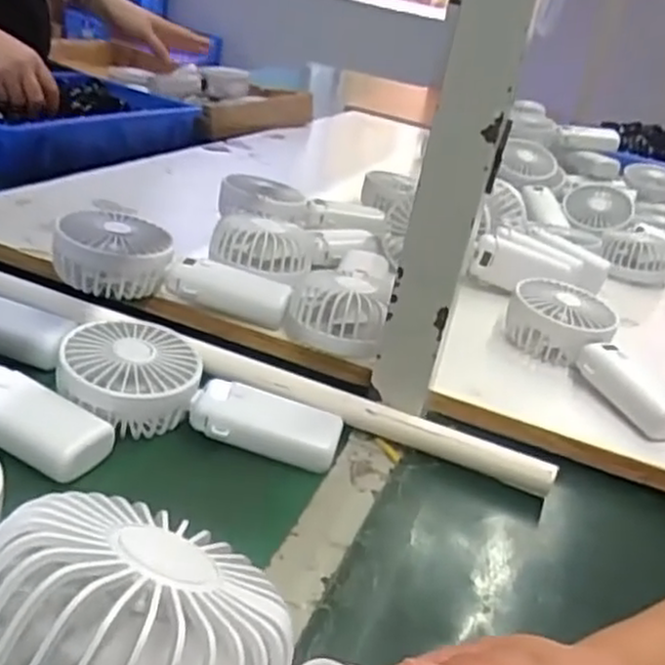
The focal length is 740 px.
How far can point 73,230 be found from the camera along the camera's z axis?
54.3 centimetres

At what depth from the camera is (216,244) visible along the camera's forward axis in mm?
613

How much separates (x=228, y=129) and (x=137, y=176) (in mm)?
350

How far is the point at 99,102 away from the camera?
1092mm

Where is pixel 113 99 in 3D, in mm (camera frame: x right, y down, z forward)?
(-323, -345, 1099)

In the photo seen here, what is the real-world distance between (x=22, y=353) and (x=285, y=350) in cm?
18.2

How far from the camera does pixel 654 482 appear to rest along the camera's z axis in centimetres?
48.5

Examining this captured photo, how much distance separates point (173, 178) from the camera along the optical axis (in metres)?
0.870

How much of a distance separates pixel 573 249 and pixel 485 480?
34.7 centimetres

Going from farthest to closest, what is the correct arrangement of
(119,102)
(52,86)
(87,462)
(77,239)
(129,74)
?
1. (129,74)
2. (119,102)
3. (52,86)
4. (77,239)
5. (87,462)

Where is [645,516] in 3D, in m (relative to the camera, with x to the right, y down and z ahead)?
(0.201, 0.118, 0.474)

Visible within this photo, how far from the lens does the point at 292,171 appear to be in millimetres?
1055

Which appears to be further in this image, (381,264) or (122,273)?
(381,264)

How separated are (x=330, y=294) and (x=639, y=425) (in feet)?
0.777

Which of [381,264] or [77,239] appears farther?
[381,264]

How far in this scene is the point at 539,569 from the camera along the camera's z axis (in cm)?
41.2

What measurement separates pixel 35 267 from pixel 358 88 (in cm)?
177.8

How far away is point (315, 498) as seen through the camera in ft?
1.421

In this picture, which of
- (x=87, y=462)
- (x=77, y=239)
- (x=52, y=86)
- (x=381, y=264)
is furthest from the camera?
(x=52, y=86)

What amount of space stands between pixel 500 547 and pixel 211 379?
213 millimetres

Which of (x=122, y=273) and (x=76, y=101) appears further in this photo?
(x=76, y=101)

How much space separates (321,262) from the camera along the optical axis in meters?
0.670

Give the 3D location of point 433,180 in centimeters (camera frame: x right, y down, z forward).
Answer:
(5.7, -8.7, 42.3)
